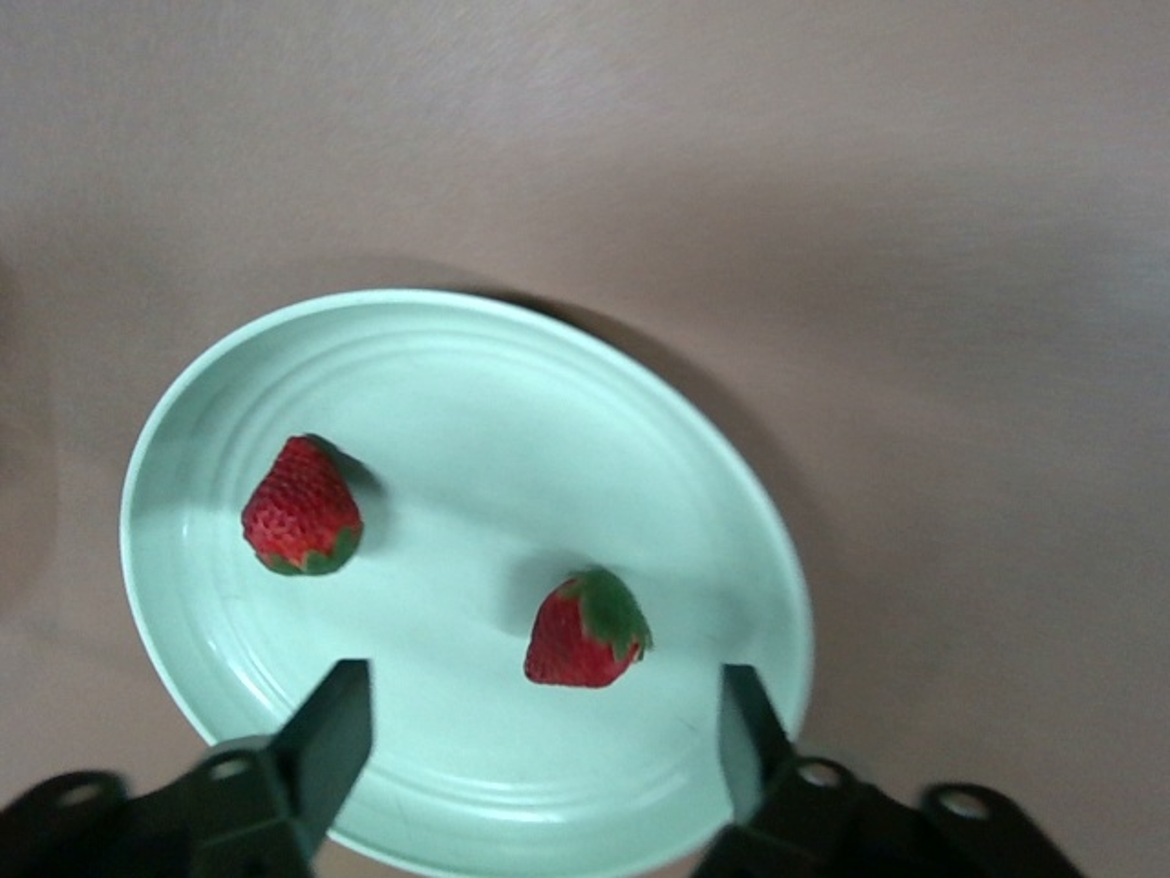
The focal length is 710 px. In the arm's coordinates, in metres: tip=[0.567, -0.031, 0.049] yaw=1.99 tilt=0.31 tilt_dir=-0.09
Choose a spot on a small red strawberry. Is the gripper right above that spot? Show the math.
Small red strawberry: at (591, 631)
Spot straight below the gripper: (568, 642)
Gap right in the image ≈ 0.007 m
Gap up in the image ≈ 0.003 m
Image right, in the arm's axes = (cos(yaw), sin(yaw)) = (cos(1.99), sin(1.99)) = (-0.407, 0.913)
Image up, in the arm's axes = (-sin(yaw), cos(yaw)) = (-0.913, -0.407)
Move = gap right × image right + gap up × image up = 0.007 × (-0.407, 0.913) + 0.003 × (-0.913, -0.407) = (-0.006, 0.005) m
Target = tip + move = (0.567, -0.031) + (-0.006, 0.005) = (0.561, -0.026) m
Length of the move = √((-0.006)² + 0.005²) = 0.008 m
Lined up (within 0.02 m)? 0.008 < 0.02, so yes
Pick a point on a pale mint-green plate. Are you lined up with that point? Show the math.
Pale mint-green plate: at (525, 456)
Spot straight below the gripper: (568, 642)
Gap right in the image ≈ -0.015 m
Gap up in the image ≈ 0.045 m
Image right, in the arm's axes = (cos(yaw), sin(yaw)) = (cos(1.99), sin(1.99)) = (-0.407, 0.913)
Image up, in the arm's axes = (-sin(yaw), cos(yaw)) = (-0.913, -0.407)
Move = gap right × image right + gap up × image up = -0.015 × (-0.407, 0.913) + 0.045 × (-0.913, -0.407) = (-0.035, -0.032) m
Target = tip + move = (0.567, -0.031) + (-0.035, -0.032) = (0.532, -0.063) m
Length of the move = √((-0.035)² + (-0.032)²) = 0.047 m
Lined up (within 0.02 m)? 0.047 ≥ 0.02, so no
